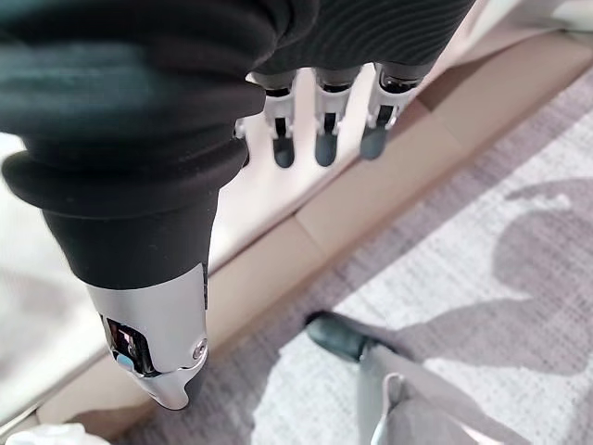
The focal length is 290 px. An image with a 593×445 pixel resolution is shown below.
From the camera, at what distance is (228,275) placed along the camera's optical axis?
35.9 cm

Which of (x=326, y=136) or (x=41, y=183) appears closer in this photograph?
(x=41, y=183)

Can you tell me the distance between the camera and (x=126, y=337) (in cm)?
6.3

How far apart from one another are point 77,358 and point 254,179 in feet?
0.95

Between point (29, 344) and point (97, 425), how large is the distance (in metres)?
0.14

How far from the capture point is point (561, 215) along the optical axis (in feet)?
1.94

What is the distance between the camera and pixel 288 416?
21.38 inches

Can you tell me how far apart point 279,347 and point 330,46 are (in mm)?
559

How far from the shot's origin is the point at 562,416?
18.89 inches

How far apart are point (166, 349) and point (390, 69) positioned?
0.417 ft

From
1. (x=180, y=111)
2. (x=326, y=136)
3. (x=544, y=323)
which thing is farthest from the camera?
(x=544, y=323)

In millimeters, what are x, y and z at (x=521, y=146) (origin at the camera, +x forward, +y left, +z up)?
(643, -522, 198)

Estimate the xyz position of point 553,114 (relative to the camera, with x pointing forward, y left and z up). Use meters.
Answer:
(0.652, -0.607, 0.275)

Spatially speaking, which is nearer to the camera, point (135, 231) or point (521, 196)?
point (135, 231)

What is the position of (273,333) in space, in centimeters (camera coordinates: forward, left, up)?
(58.9, 1.9, -19.4)

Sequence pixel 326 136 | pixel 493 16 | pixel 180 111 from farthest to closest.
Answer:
1. pixel 493 16
2. pixel 326 136
3. pixel 180 111

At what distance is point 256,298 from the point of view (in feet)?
1.21

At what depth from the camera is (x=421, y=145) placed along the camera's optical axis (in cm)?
38.0

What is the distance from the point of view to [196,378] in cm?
7.9

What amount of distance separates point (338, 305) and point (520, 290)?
0.34 m

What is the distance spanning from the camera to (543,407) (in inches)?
19.28

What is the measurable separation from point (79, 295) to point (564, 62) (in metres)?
0.69

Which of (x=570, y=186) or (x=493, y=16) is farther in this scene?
(x=570, y=186)
